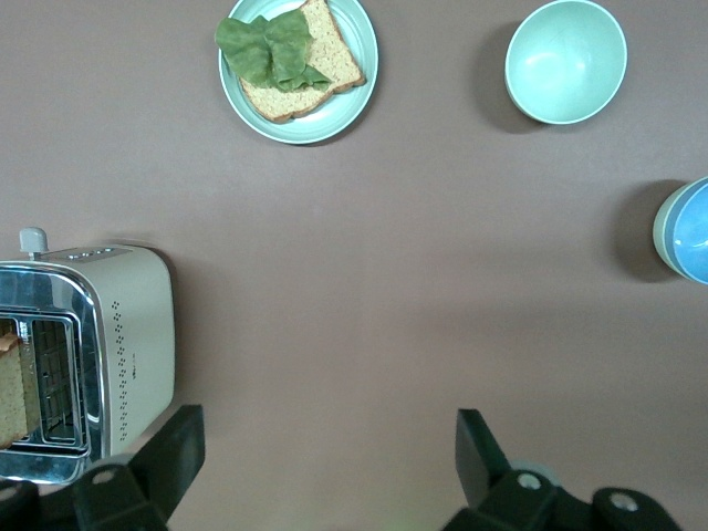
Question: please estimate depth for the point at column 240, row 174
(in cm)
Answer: about 57.4 cm

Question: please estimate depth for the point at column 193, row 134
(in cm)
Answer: about 56.7 cm

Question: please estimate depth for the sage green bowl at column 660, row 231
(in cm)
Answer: about 52.1 cm

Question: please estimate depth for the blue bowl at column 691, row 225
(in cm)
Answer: about 53.7 cm

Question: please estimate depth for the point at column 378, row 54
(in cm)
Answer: about 53.8 cm

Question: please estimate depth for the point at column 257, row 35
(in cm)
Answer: about 51.2 cm

